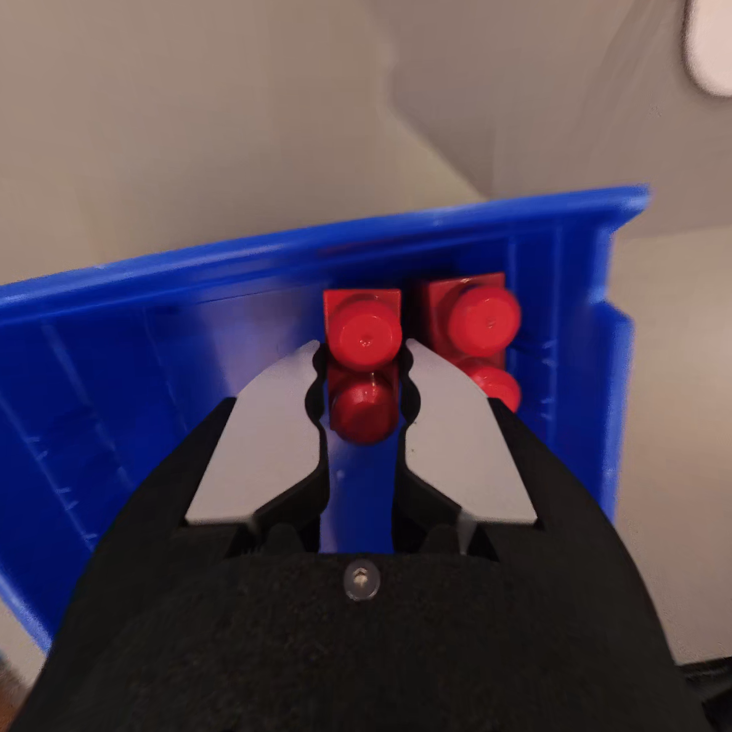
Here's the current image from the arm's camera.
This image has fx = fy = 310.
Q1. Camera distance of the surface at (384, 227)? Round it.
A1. About 8 cm from the camera.

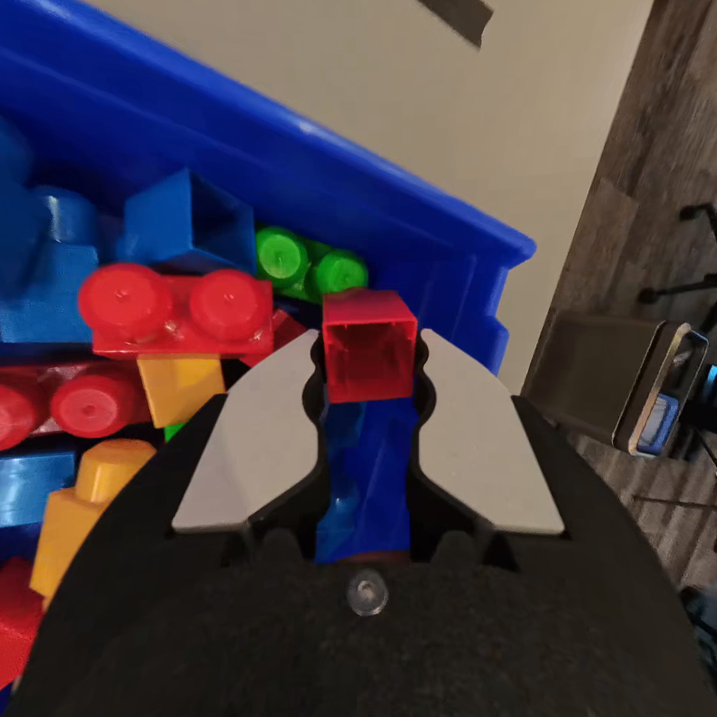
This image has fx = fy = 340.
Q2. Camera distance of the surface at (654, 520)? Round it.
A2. About 193 cm from the camera.

